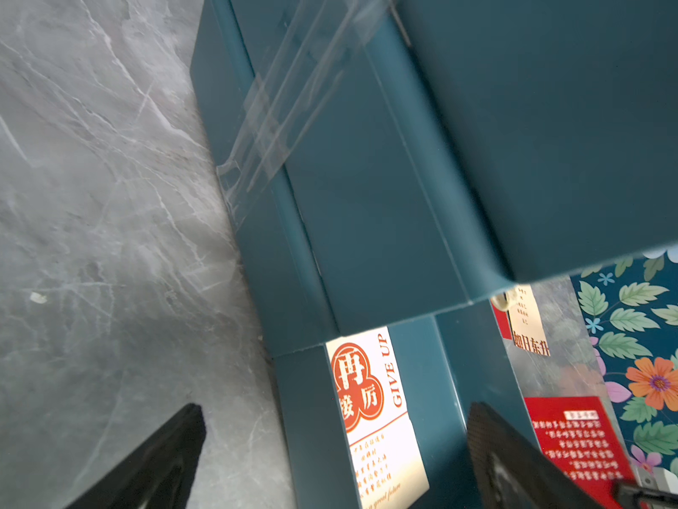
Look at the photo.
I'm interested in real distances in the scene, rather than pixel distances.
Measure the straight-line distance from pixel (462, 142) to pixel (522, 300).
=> Around 46.2 cm
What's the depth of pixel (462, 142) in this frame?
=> Around 7.3 cm
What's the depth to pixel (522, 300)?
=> Around 44.4 cm
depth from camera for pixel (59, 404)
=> Around 12.4 cm
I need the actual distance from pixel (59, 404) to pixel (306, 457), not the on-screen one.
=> Around 11.6 cm
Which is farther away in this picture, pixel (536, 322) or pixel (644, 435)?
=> Pixel (644, 435)
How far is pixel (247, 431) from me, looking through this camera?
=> Around 16.2 cm
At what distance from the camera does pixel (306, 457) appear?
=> Around 15.3 cm
